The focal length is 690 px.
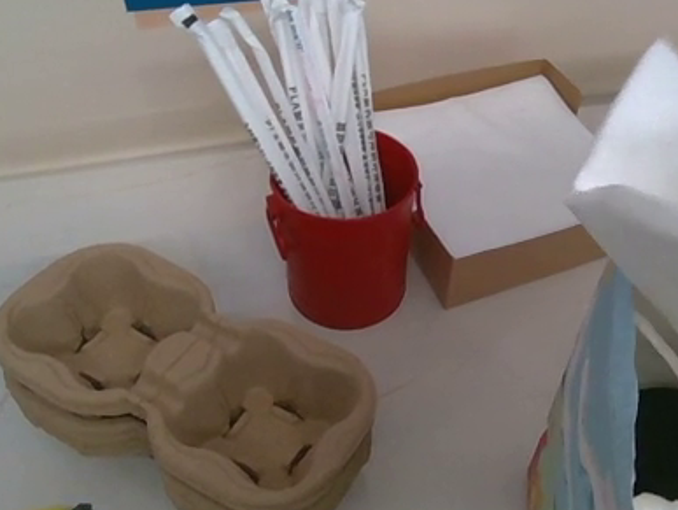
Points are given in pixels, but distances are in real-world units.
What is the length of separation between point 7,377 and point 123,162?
29.2cm

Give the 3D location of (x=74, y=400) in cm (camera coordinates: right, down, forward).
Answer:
(-13.5, 7.6, 37.2)

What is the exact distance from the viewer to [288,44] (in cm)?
45.3

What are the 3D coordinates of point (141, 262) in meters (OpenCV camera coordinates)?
(-0.120, 0.005, 0.442)

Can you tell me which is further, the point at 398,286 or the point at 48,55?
the point at 48,55

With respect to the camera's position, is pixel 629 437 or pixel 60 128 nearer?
pixel 629 437

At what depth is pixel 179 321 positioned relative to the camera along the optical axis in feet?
1.429

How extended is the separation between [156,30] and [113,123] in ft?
0.326

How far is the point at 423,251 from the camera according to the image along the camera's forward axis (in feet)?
1.757

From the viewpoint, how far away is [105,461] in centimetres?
45.1

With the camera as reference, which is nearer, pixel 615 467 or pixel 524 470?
pixel 615 467

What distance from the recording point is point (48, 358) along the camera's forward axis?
15.32 inches

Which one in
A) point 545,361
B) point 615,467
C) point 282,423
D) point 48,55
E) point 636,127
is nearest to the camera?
point 615,467

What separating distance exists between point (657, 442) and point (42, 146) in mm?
564

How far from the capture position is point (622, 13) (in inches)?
26.48

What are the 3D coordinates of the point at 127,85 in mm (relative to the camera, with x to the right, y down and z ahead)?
(-179, -145, 622)

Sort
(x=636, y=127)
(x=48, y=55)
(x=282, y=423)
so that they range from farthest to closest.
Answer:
(x=48, y=55) > (x=282, y=423) > (x=636, y=127)

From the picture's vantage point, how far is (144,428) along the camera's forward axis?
38.7cm

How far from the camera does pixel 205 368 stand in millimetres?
389

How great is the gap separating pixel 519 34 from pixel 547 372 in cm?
35.2

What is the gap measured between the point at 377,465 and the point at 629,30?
52.2cm

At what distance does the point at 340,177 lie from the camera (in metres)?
0.479

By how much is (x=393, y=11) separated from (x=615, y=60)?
0.860 ft
